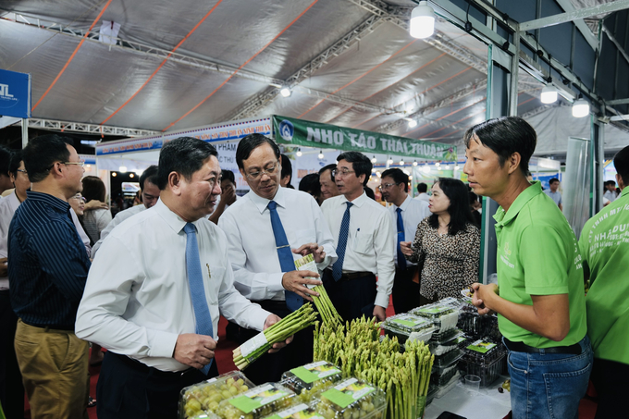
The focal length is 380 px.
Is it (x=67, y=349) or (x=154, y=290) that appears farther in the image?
(x=67, y=349)

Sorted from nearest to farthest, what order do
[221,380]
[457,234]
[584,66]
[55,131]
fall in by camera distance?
[221,380], [457,234], [584,66], [55,131]

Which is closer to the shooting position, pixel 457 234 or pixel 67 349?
pixel 67 349

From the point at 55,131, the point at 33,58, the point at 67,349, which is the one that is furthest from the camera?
the point at 55,131

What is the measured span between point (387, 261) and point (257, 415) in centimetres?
189

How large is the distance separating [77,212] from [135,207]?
660 mm

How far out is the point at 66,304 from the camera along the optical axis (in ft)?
6.19

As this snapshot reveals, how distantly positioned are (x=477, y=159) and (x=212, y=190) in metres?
0.99

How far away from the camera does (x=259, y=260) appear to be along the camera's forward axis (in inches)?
84.7

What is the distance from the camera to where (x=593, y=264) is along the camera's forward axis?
1.69m

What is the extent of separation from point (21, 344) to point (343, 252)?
1970 millimetres

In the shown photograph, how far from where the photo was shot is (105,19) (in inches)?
291

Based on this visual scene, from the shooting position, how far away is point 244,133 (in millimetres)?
5520

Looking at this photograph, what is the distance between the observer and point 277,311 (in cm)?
210

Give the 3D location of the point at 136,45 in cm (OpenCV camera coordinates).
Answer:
(-393, -361, 839)

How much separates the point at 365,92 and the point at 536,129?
8.22 meters

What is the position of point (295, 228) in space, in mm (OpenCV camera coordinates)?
(-113, 115, 2256)

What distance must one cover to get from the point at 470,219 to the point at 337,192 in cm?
156

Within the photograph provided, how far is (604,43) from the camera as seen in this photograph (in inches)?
274

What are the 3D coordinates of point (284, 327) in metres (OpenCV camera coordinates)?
(-0.11, 0.42, 1.34)

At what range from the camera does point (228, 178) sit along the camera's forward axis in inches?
160

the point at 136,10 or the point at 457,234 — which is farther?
the point at 136,10

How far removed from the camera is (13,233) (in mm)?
1875
